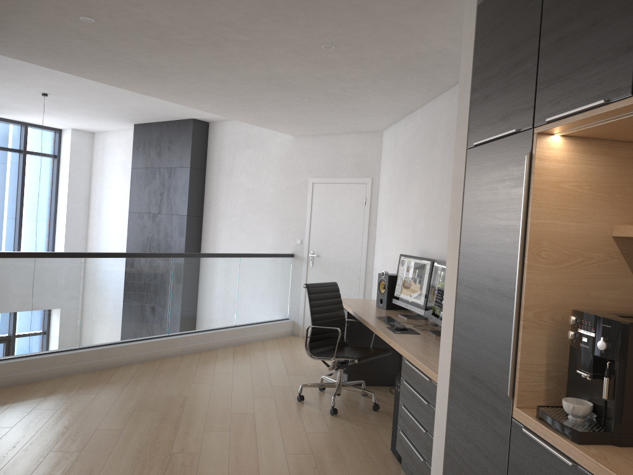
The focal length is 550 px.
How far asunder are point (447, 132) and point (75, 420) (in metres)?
3.60

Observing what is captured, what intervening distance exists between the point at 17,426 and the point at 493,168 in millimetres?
3450

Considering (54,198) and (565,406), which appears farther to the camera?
(54,198)

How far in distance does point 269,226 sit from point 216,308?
5.69ft

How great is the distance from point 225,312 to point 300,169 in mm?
2193

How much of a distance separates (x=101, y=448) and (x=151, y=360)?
7.20 feet

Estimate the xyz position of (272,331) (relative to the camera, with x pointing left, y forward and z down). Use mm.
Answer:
(572, 7097, 1213)

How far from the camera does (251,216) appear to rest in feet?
26.1

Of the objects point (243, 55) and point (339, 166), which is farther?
point (339, 166)

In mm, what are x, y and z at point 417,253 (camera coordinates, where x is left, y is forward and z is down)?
(-942, 5111, 147)

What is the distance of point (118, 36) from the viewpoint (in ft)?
12.5

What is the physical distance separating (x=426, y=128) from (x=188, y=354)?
3.44m

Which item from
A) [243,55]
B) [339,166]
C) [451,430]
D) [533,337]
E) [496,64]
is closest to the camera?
[533,337]

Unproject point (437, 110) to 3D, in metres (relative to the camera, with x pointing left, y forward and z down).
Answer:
(-1.07, 4.82, -1.12)

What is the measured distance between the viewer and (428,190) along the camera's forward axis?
494 centimetres

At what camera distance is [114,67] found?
462cm

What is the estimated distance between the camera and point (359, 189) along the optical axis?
6855 millimetres

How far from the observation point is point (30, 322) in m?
4.70

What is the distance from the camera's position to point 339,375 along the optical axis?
4.66 m

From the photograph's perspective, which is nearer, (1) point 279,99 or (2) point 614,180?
(2) point 614,180

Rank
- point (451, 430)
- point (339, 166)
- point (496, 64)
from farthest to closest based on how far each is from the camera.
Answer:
point (339, 166) > point (451, 430) > point (496, 64)

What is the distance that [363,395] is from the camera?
488 cm

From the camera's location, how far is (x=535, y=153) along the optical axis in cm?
203
